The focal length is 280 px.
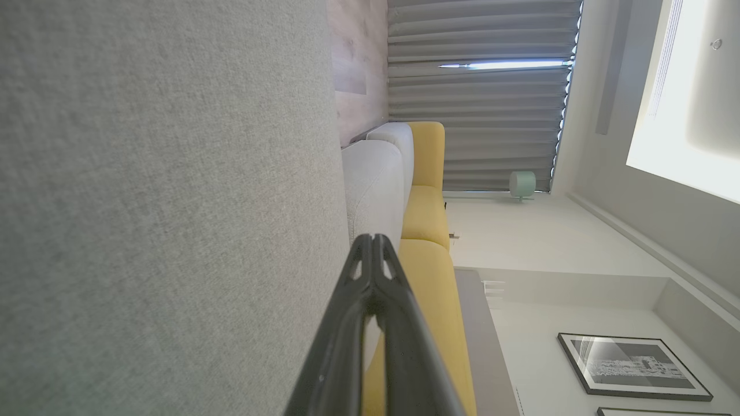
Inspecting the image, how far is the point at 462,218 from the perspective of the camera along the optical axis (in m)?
2.89

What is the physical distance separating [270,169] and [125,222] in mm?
97

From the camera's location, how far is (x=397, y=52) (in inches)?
128.13

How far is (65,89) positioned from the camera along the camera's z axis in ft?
0.26

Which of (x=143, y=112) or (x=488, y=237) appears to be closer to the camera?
(x=143, y=112)

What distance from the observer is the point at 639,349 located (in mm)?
1593

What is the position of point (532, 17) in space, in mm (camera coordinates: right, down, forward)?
(1737, -2158, 2916)

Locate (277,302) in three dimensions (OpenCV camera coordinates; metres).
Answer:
(-0.065, 0.059, 0.201)

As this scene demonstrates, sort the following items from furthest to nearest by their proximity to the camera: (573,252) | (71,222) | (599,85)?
(599,85), (573,252), (71,222)

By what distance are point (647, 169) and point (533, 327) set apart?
5.910 ft

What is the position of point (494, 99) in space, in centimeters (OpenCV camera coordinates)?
(146.0, -140.9, 328.0)

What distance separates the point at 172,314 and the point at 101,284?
0.03m

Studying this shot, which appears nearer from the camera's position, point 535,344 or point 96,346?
point 96,346

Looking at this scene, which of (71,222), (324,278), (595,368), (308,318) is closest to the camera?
(71,222)

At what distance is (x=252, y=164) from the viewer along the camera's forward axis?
171mm

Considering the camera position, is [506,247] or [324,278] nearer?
[324,278]

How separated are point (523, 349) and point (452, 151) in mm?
2524

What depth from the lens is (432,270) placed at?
1476 mm

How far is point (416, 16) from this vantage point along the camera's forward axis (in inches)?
121.53

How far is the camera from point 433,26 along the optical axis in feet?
10.16

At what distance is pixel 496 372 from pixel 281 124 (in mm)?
1428

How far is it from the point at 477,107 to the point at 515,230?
1.64 m

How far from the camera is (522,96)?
10.558 feet
